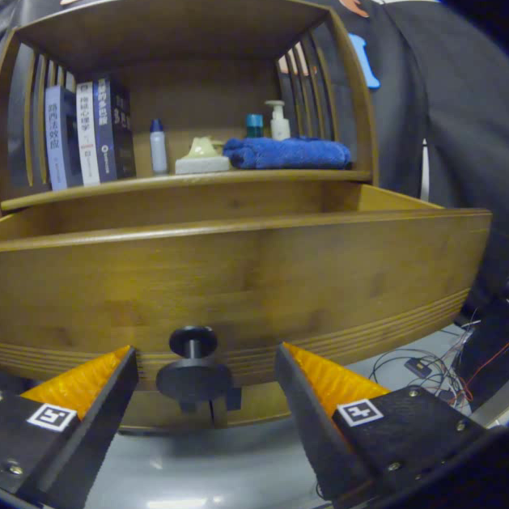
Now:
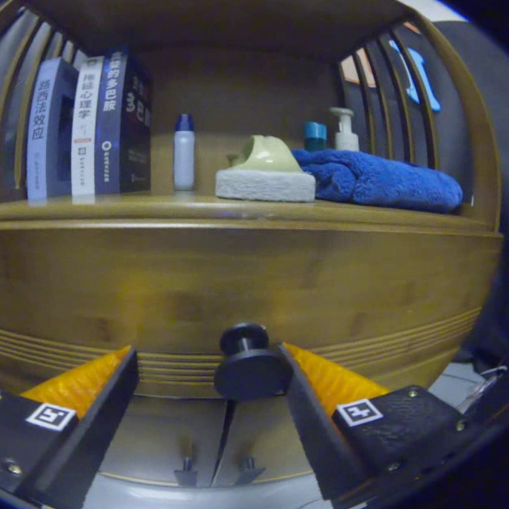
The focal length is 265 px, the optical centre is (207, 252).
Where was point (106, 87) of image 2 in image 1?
[98, 107]
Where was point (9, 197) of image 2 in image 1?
[40, 189]
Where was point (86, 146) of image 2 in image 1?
[90, 150]
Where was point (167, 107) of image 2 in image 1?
[143, 113]
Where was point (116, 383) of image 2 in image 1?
on the gripper
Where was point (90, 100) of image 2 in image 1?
[88, 117]
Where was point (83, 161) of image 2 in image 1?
[89, 160]
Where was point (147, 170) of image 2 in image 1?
[133, 161]
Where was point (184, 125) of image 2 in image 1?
[156, 127]
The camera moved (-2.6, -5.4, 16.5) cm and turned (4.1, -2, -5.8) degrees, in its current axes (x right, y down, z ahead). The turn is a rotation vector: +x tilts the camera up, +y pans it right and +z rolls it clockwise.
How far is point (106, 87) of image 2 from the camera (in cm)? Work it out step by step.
Match in image 1: (98, 107)
Lens distortion: too large to triangulate
Depth by eye ≈ 27.2 cm
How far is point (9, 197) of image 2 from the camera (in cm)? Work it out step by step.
Match in image 1: (40, 189)
Lens distortion: too large to triangulate
Depth by eye ≈ 25.2 cm
